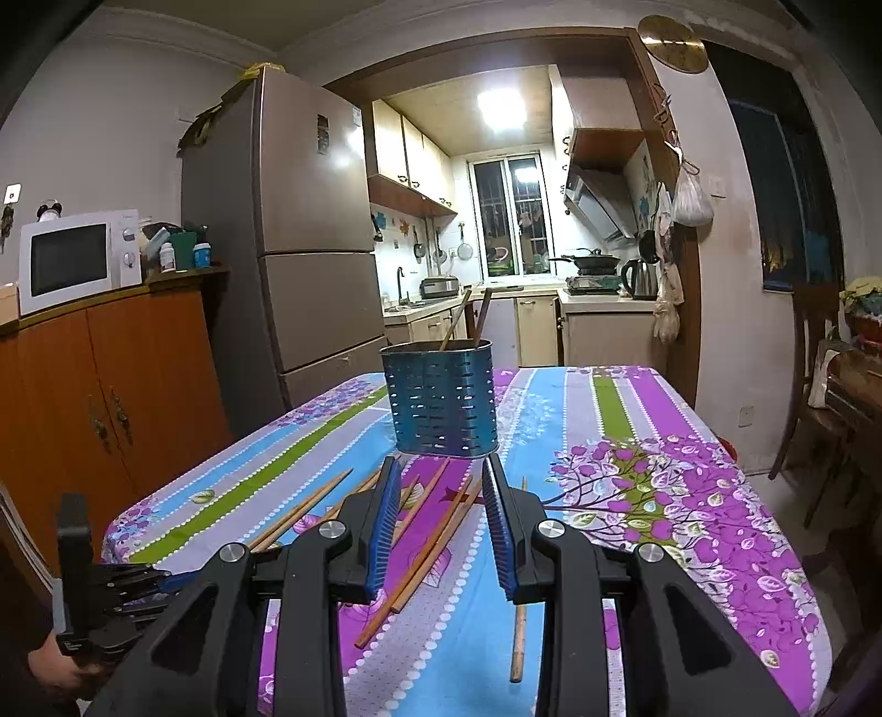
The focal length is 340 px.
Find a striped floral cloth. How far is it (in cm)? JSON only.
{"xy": [617, 459], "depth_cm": 35.1}
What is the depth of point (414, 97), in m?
1.782
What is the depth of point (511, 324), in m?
3.004
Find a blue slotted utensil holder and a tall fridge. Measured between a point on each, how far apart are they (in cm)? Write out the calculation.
Blue slotted utensil holder: at (442, 404), depth ≈ 41.9 cm
Tall fridge: at (277, 182), depth ≈ 80.7 cm
Offset in the image plane ≈ 77.8 cm
Depth offset = 80.7 − 41.9 = 38.8 cm
Total distance = √(offset in the image plane² + depth offset²) = √(77.8² + 38.8²) = 86.9 cm
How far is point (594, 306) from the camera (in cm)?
143.6
